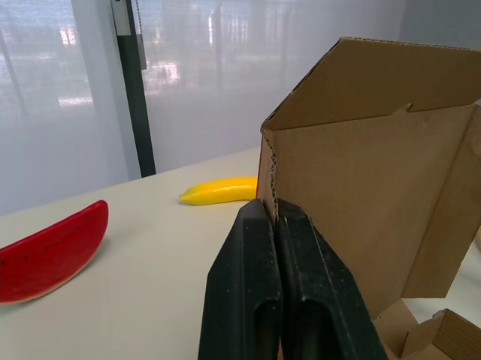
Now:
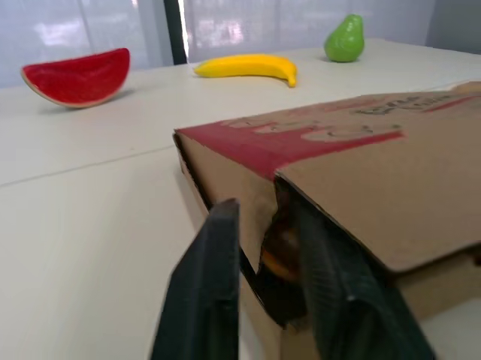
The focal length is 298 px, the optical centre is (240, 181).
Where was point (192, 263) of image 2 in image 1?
on the gripper
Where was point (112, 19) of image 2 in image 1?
[62, 114]
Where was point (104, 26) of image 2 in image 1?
[51, 122]
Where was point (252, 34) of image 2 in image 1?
[219, 117]
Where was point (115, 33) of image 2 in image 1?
[65, 128]
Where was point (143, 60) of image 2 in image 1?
[100, 154]
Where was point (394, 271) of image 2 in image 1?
on the gripper
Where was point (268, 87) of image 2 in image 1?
hidden
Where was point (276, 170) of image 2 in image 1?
moved
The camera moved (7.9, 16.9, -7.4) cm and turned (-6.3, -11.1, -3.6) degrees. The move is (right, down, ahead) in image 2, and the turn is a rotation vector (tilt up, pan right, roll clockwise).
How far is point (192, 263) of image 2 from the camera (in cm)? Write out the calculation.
Same point in image 1: it moves with the camera, so can't triangulate
Depth by eye: about 6.8 cm
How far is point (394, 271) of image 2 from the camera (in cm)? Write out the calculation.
Same point in image 1: it moves with the camera, so can't triangulate
Depth by eye: about 5.9 cm
